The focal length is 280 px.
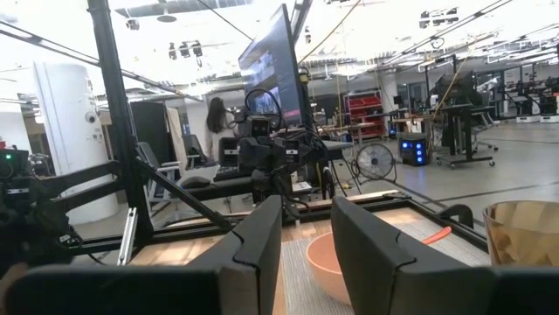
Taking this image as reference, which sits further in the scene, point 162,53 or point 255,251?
point 162,53

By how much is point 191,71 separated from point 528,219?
4.88 meters

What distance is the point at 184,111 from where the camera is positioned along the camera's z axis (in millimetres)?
4914

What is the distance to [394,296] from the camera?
0.197 feet

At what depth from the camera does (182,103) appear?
4889 millimetres

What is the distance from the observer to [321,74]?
4.84 metres

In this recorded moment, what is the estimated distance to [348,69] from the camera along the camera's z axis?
4.88 meters

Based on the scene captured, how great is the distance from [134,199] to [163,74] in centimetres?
439.9

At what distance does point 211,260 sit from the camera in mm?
60

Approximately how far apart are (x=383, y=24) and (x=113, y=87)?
4.86m

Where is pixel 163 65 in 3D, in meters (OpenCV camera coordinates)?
(-1.848, -1.485, 4.495)

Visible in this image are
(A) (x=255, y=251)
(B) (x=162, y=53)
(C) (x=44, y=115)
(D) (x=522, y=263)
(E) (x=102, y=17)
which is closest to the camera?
(A) (x=255, y=251)

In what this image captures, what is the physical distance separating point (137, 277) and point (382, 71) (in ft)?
18.25

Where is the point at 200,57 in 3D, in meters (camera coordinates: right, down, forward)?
(-1.268, -1.620, 4.529)

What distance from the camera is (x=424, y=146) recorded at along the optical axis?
382.0 centimetres

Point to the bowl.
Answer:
[327, 262]

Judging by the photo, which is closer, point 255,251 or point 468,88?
point 255,251

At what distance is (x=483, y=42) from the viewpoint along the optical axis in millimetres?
4678
